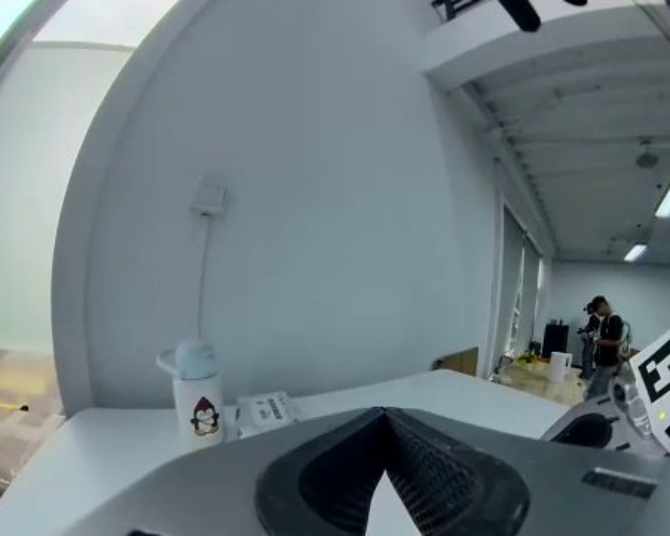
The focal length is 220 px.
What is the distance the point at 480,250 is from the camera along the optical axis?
134.6cm

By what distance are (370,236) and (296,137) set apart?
1.352 ft

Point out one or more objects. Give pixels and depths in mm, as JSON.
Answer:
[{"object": "bottle", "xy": [199, 398], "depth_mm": 301}]

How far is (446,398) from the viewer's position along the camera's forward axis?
0.52 metres

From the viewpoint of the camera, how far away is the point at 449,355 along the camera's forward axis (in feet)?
3.57

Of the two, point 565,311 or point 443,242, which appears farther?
point 565,311

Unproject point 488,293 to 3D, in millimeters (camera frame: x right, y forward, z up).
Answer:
(1132, 1419, -163)

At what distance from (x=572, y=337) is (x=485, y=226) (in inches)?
165.74

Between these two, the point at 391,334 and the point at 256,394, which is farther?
the point at 391,334

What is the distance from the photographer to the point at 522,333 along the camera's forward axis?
2.73 m

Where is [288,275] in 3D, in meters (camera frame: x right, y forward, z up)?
(-0.133, 0.652, -0.020)

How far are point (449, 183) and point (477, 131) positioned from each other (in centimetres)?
75.8

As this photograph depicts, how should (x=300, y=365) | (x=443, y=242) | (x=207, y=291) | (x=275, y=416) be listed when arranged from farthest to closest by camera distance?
(x=443, y=242), (x=300, y=365), (x=207, y=291), (x=275, y=416)

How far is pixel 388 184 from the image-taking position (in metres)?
0.87

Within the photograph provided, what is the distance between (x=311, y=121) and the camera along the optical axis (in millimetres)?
697

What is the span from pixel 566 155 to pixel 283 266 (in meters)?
2.59

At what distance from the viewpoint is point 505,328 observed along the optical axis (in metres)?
2.21

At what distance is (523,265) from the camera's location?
256.9cm
